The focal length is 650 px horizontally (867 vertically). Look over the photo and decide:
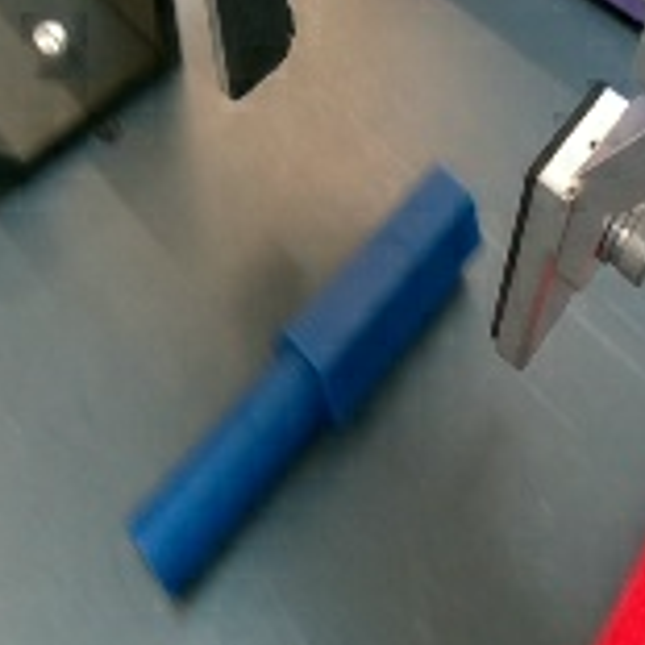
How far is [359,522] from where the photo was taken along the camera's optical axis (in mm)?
147

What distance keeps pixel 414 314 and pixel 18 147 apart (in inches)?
4.67

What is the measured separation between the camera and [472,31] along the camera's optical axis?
0.725ft

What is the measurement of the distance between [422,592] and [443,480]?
21 mm

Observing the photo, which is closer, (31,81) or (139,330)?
(139,330)

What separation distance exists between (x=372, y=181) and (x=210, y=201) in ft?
0.156

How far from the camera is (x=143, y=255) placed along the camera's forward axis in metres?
0.179

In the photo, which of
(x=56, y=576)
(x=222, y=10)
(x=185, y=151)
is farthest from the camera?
(x=185, y=151)

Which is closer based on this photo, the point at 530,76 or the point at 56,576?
the point at 56,576

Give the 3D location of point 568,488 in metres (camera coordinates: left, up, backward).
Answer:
(-0.057, -0.029, -0.150)

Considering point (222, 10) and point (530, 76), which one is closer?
point (222, 10)

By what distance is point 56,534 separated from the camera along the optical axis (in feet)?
0.478

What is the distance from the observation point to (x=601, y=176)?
0.100m

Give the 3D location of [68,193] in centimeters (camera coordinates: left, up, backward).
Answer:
(7.3, 2.8, -18.9)

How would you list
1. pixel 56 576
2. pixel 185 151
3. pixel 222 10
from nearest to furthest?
pixel 56 576 < pixel 222 10 < pixel 185 151

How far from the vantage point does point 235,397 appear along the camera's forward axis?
16.1 centimetres

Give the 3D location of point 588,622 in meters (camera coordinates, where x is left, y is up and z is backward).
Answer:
(-0.057, -0.048, -0.137)

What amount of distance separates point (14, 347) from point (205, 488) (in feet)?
0.222

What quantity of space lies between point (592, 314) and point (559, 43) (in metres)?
0.086

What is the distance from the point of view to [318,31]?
0.220 meters

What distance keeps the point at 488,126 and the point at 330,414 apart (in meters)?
0.096

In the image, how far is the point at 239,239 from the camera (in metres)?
0.182

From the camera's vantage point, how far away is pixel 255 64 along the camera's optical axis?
0.184 meters
